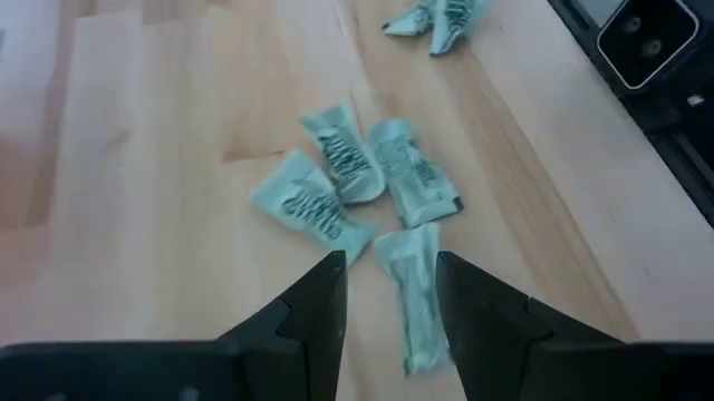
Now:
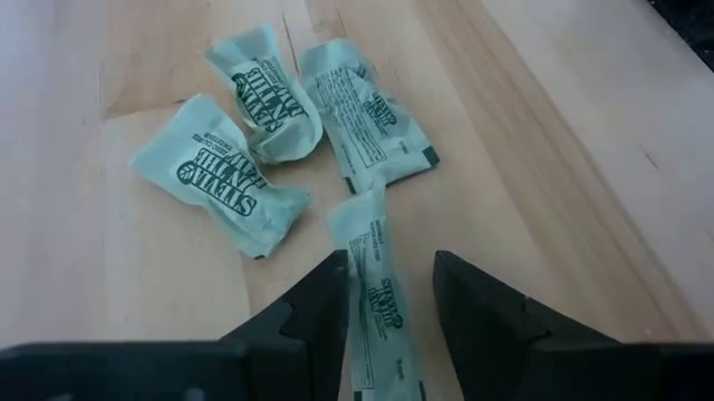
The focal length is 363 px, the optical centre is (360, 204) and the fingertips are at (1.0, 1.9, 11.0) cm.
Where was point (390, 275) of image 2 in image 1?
[432, 285]
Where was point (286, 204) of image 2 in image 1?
[360, 233]
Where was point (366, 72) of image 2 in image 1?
[416, 143]
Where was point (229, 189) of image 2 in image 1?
[322, 221]
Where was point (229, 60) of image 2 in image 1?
[316, 125]
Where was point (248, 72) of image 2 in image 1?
[331, 136]
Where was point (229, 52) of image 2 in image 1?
[316, 120]
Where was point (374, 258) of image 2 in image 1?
[421, 274]
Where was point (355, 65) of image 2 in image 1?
[408, 137]
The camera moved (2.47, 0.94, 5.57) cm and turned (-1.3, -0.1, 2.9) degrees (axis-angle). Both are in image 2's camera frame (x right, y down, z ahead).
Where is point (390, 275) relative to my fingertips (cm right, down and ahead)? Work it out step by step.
Match in image 1: (432, 285)
Lens distortion: small
With the camera's turn undone = (432, 285) rotated by (1.3, 0.1, -2.9) degrees = (436, 273)
Shift in x = 436 - 390 = 46 px
Pixels from centre = 436 - 360 = 76 px
Depth = (focal length * move right - pixels from centre * move ahead) / shift = (363 * 2.47 - 76 * 5.57) / 46 = (896.61 - 423.32) / 46 = 473.29 / 46 = 10.3 cm
Right of the camera = (x - centre x) * depth / focal length = (390 - 360) * 10.3 / 363 = 0.9 cm
Down from the camera = (y - centre y) * depth / focal length = (275 - 204) * 10.3 / 363 = 2.0 cm
From the fingertips = (right, down, depth) - fingertips = (0.9, 2.0, 10.3) - (1.0, 1.9, 11.0) = (-0.1, 0.1, -0.7) cm
Between the fingers? yes
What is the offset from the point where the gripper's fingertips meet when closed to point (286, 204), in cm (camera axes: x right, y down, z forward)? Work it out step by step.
Match in image 1: (360, 233)
Lens distortion: small
With the camera's turn undone = (360, 233) rotated by (1.3, 0.1, -2.9) degrees = (362, 225)
Shift in x = 362 - 286 = 76 px
Pixels from centre = 362 - 360 = 2 px
Depth = (focal length * move right - pixels from centre * move ahead) / shift = (363 * 2.47 - 2 * 5.57) / 76 = (896.61 - 11.14) / 76 = 885.47 / 76 = 11.7 cm
Right of the camera = (x - centre x) * depth / focal length = (286 - 360) * 11.7 / 363 = -2.4 cm
Down from the camera = (y - centre y) * depth / focal length = (204 - 204) * 11.7 / 363 = 0.0 cm
From the fingertips = (right, down, depth) - fingertips = (-2.4, 0.0, 11.7) - (1.0, 1.9, 11.0) = (-3.4, -1.9, 0.7) cm
Between the fingers? maybe
